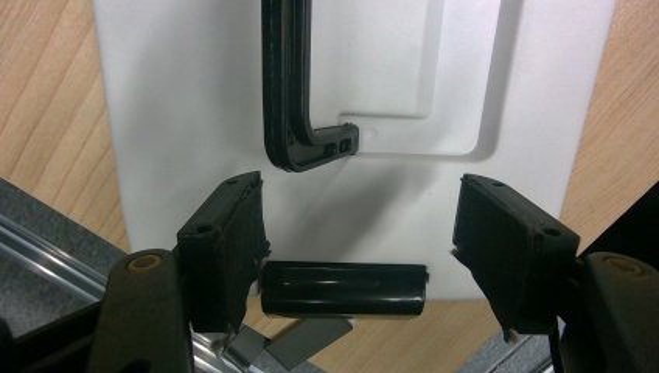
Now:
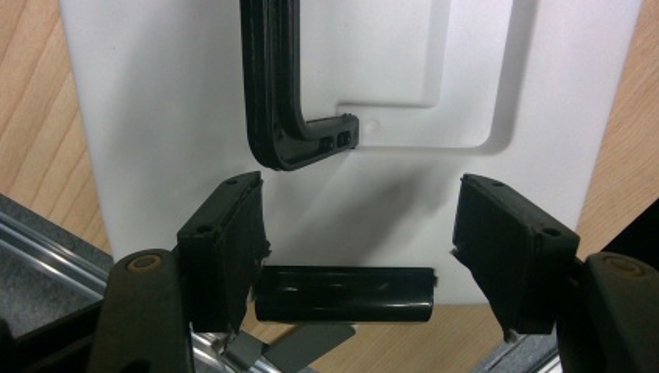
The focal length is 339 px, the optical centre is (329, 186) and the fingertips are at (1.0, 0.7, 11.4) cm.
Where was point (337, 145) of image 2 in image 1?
[340, 151]
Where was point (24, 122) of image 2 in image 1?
[50, 126]
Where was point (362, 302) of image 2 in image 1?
[360, 296]
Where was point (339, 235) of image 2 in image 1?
[339, 233]
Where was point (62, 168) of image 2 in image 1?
[84, 169]
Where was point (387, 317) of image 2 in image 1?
[382, 311]
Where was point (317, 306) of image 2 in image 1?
[318, 300]
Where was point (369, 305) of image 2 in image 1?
[365, 299]
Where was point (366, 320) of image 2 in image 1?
[362, 313]
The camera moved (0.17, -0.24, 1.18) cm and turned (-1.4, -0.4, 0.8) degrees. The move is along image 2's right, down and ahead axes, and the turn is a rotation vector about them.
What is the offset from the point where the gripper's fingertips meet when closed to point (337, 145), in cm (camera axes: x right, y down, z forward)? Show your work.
In image 1: (340, 151)
Lens distortion: small
Without the rotation = (340, 151) rotated by (1.4, 0.4, -0.8) degrees = (342, 142)
Shift in x = 342 − 337 = 5 px, too small to triangulate
Estimated depth ≈ 10.2 cm
Right of the camera = (x − centre x) × depth ÷ focal length = (337 − 329) × 10.2 ÷ 339 = 0.2 cm
Down from the camera = (y − centre y) × depth ÷ focal length = (145 − 186) × 10.2 ÷ 339 = -1.2 cm
From the fingertips = (right, down, depth) − fingertips = (0.2, -1.2, 10.2) − (1.0, 0.7, 11.4) = (-0.8, -1.9, -1.2) cm
If I closed now, would that point be between the fingertips? no
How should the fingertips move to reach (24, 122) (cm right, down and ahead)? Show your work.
In image 1: (50, 126)
Lens distortion: small
Without the rotation = (50, 126) rotated by (1.4, 0.4, -0.8) degrees = (52, 122)
Shift in x = 52 − 24 = 28 px
Pixels from centre = 52 − 329 = -277 px
Depth = (focal length × move right − pixels from centre × move ahead) ÷ shift = (339 × 0.17 − (-277) × 1.18) ÷ 28 = (57.63 − (-326.86)) ÷ 28 = 384.49 ÷ 28 = 13.7 cm
Right of the camera ≈ -12.5 cm
Down from the camera ≈ -2.7 cm
From the fingertips = (right, down, depth) − fingertips = (-12.5, -2.7, 13.7) − (1.0, 0.7, 11.4) = (-13.5, -3.4, 2.3) cm
If I closed now, would that point be between the fingertips? no
